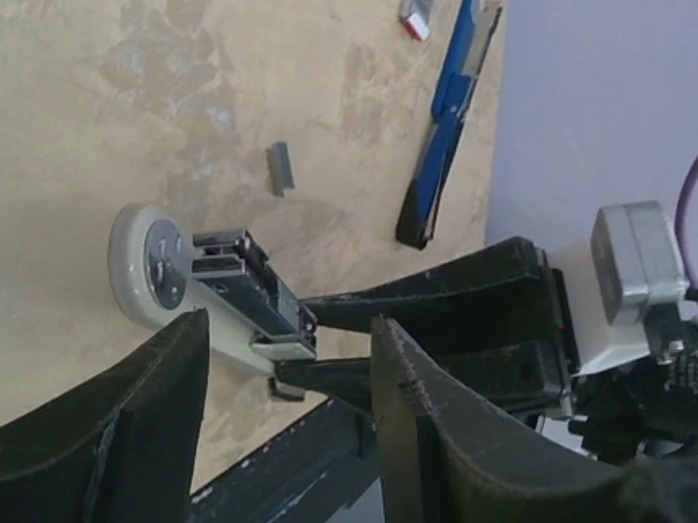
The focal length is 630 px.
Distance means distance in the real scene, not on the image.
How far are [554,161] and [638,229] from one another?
0.602 meters

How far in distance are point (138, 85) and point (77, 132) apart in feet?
0.144

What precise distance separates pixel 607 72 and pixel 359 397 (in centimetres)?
62.6

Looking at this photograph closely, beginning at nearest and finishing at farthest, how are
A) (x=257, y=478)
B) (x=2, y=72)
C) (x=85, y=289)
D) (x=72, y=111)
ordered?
(x=2, y=72), (x=72, y=111), (x=85, y=289), (x=257, y=478)

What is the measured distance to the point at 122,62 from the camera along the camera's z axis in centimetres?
30.1

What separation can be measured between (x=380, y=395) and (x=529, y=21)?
2.587ft

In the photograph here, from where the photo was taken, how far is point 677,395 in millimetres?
309

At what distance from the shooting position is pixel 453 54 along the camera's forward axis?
0.642 m

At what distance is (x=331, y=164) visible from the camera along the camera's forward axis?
0.489 metres

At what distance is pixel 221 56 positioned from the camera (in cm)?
36.0

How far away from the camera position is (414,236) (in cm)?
60.3

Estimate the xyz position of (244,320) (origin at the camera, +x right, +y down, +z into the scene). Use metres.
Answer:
(-0.043, 0.024, 0.262)

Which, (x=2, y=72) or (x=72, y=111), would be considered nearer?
(x=2, y=72)

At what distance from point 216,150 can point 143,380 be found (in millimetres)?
291

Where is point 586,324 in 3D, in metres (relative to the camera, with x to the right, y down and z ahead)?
(0.104, 0.027, 0.283)

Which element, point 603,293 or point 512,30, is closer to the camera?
point 603,293

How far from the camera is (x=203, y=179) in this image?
0.368 meters

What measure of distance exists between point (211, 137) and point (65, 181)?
101mm

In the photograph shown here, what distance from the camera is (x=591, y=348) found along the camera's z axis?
0.917 feet

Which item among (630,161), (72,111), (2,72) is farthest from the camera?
(630,161)

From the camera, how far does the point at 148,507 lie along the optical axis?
95mm

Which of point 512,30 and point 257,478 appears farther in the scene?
point 512,30

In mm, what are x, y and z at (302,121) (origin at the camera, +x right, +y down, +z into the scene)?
(-33, -100, 444)
